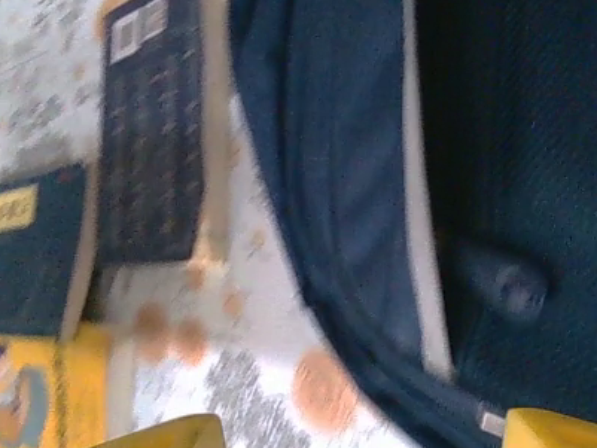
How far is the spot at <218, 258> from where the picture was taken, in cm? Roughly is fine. 33
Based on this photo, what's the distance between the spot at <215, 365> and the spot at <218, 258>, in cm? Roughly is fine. 6
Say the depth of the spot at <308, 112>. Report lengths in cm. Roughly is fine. 20
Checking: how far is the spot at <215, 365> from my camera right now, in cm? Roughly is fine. 34
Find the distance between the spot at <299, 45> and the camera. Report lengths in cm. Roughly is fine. 21
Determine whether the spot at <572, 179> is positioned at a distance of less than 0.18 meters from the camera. yep
